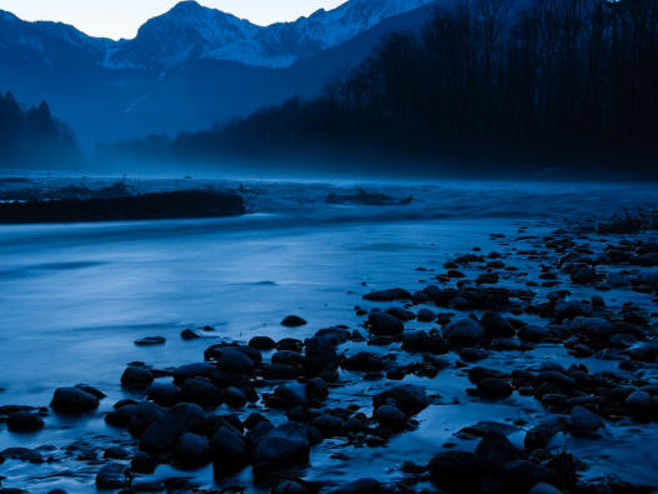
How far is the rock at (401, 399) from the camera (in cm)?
399.6
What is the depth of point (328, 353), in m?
4.74
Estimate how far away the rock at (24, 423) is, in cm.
372.7
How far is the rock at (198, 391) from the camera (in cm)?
399.8
